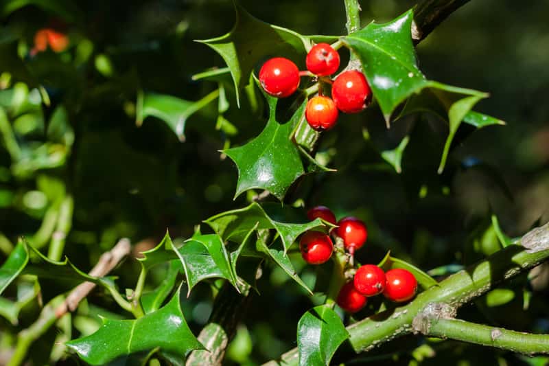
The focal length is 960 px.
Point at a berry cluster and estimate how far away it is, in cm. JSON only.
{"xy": [364, 273], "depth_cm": 22.5}
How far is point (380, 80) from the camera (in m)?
0.197
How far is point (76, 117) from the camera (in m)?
0.316
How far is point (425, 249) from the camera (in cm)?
32.3
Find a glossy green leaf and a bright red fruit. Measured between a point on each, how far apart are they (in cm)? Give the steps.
Glossy green leaf: at (138, 336), depth ≈ 21.9 cm
Bright red fruit: at (279, 77), depth ≈ 21.3 cm
Offset across the image ≈ 6.6 cm
Depth offset = 21.9 − 21.3 = 0.6 cm
Straight-line distance = √(offset across the image² + depth offset²) = √(6.6² + 0.6²) = 6.6 cm
